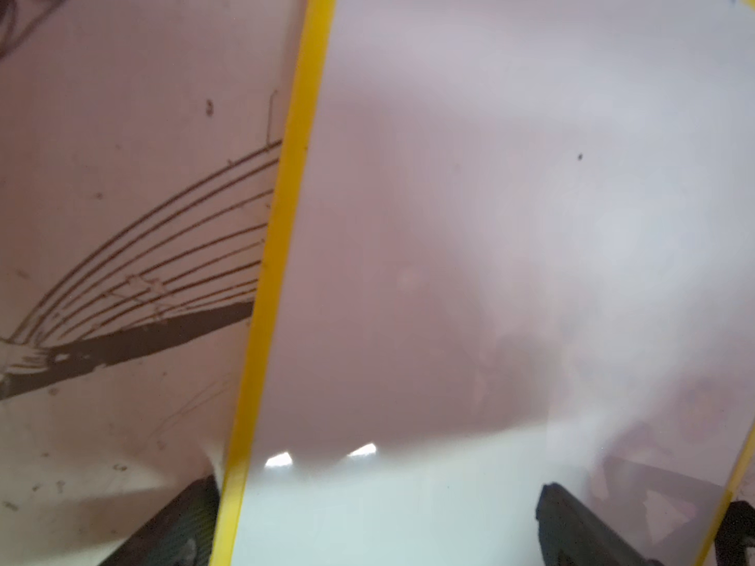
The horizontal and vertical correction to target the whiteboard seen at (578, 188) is 0.056 m right and 0.071 m up.
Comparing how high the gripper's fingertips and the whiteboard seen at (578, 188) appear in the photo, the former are lower.
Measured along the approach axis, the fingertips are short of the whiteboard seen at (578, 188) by 0.040 m.
